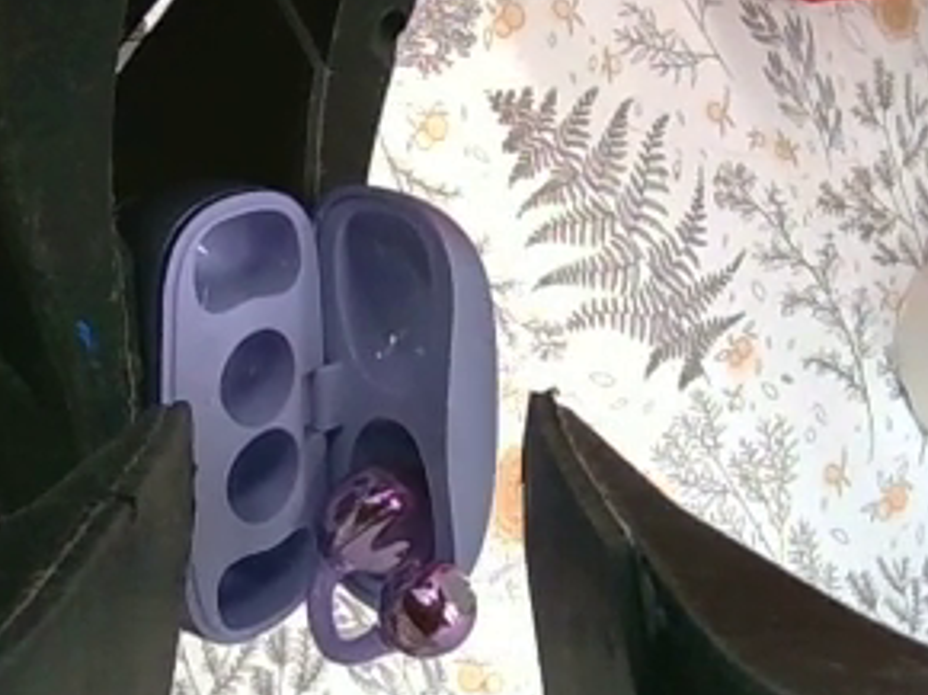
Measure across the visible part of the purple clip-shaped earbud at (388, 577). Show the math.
Physical span ≈ 2.6 cm
Edges: (378, 468), (396, 653)
Span in the image = √((396 − 378)² + (653 − 468)²) = 186 px
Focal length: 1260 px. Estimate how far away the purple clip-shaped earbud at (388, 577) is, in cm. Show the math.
Distance from the camera = focal length × physical span / span in the image = 1260 × 2.6 / 186 = 17.6 cm
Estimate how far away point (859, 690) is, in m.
0.067
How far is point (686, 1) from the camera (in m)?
0.555
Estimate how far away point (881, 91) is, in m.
0.600
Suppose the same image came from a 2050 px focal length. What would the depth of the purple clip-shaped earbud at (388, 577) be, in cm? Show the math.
Distance from the camera = focal length × physical span / span in the image = 2050 × 2.6 / 186 = 28.7 cm
